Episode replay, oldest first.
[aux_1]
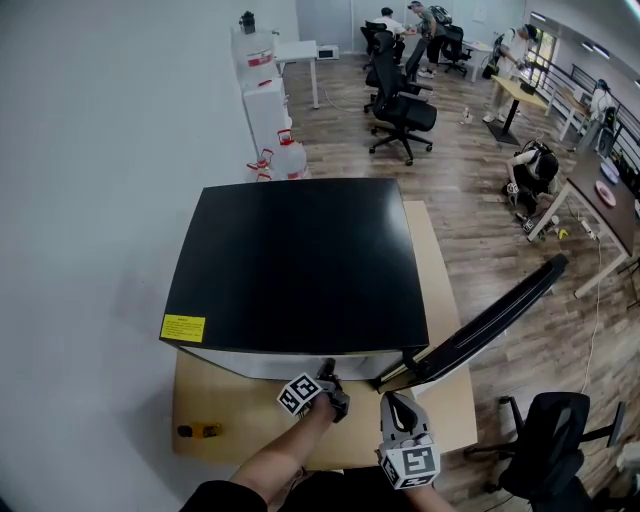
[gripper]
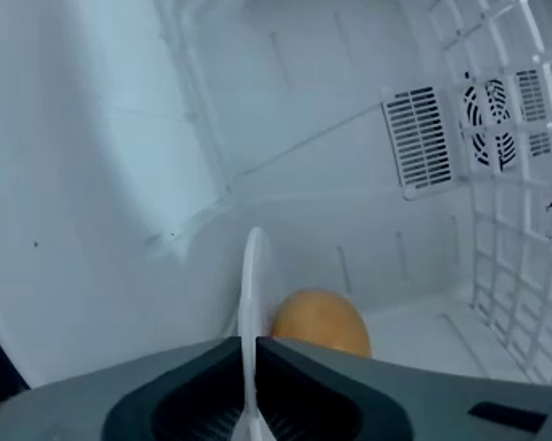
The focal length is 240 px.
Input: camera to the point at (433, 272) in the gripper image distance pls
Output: About 227 mm
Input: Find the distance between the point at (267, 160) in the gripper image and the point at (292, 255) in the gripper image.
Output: About 92 mm
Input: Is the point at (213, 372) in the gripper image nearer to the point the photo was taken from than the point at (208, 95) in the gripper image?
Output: Yes
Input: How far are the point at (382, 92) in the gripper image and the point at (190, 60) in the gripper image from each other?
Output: About 163 mm
